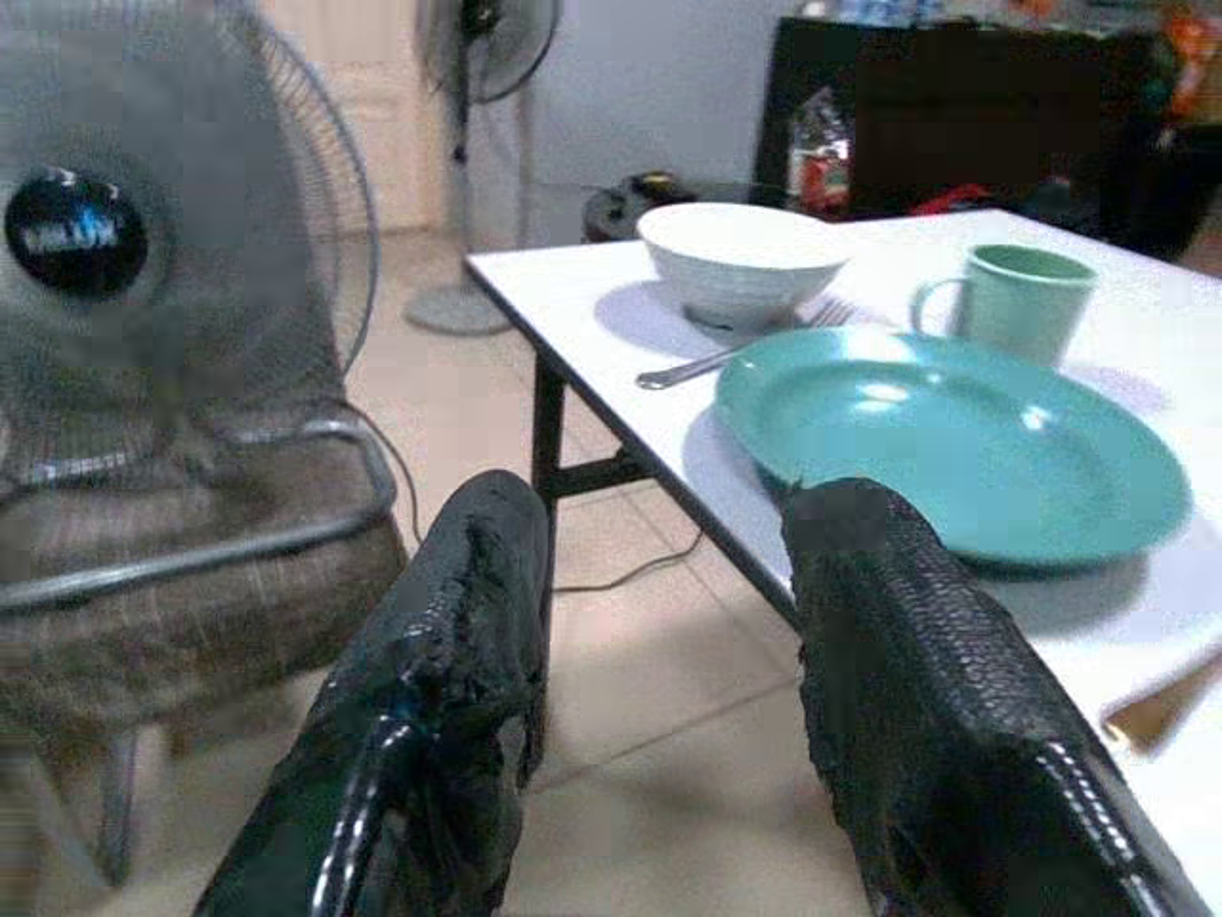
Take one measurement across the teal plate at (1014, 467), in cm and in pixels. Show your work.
Physical span ≈ 23.1 cm
Opposite edges: (736, 356), (1175, 532)
Span in the image = √((1175 - 736)² + (532 - 356)²) = 473 px
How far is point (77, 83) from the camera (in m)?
0.578
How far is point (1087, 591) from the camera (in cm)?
35.8
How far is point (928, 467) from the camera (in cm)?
42.4
